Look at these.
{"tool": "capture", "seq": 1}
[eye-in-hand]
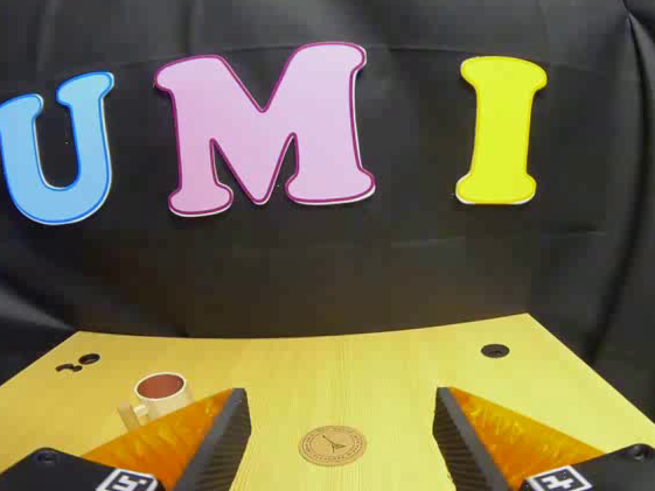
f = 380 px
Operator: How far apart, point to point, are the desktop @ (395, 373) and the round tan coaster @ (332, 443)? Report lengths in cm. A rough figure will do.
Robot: 20
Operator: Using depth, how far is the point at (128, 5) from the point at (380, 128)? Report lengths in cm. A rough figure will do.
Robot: 53
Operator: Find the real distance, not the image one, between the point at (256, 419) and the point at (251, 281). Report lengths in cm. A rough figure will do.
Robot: 30
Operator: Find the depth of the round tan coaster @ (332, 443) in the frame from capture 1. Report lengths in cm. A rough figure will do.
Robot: 43
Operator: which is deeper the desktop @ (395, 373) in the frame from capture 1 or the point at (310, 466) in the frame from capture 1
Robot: desktop @ (395, 373) in the frame from capture 1
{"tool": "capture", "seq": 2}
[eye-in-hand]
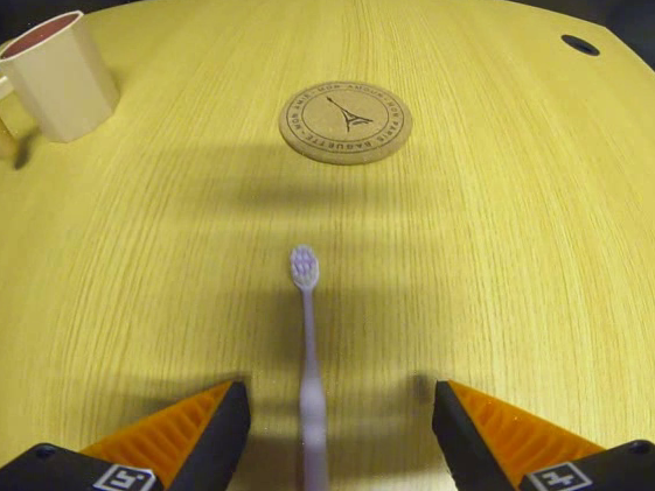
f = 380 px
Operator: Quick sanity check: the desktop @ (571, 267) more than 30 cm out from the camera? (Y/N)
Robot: N
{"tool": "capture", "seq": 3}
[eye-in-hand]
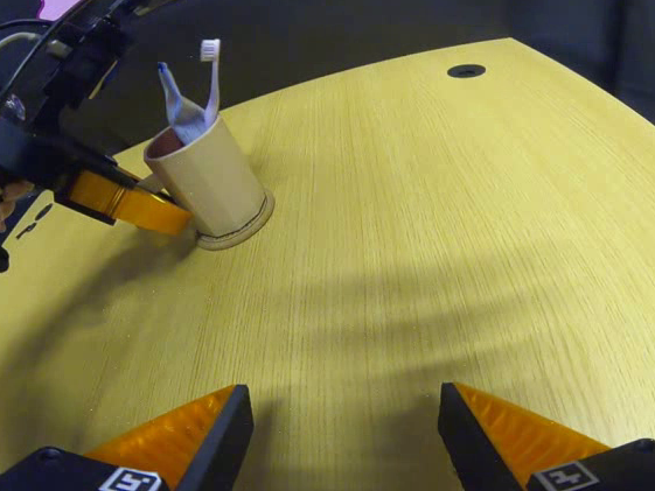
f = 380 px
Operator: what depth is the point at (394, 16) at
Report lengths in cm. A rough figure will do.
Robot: 47
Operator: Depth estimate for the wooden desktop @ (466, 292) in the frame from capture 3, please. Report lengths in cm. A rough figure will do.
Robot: 22
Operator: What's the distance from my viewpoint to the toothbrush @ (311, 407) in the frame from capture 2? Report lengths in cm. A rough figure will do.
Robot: 15
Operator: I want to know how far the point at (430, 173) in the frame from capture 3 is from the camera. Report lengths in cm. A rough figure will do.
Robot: 31
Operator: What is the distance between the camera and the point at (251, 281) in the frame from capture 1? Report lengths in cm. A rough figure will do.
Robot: 70
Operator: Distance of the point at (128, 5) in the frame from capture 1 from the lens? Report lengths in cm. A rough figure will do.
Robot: 47
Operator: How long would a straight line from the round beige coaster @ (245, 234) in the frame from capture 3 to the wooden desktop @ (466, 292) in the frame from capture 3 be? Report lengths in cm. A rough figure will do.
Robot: 20
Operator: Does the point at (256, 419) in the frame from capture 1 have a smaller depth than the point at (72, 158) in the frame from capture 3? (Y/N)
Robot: N
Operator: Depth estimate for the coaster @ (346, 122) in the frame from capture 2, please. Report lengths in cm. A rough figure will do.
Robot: 24
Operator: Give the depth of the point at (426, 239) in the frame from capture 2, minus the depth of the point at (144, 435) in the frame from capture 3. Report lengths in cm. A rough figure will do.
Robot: 10
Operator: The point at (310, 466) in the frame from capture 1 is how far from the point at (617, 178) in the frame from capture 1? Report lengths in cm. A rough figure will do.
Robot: 83
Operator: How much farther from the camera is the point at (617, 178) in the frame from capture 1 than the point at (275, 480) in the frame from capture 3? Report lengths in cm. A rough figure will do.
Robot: 44
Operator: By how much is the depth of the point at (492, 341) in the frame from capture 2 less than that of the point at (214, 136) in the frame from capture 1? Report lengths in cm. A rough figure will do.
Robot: 41
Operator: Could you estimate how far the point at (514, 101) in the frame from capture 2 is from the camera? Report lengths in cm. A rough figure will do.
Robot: 26
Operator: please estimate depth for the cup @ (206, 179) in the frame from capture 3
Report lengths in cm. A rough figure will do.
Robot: 30
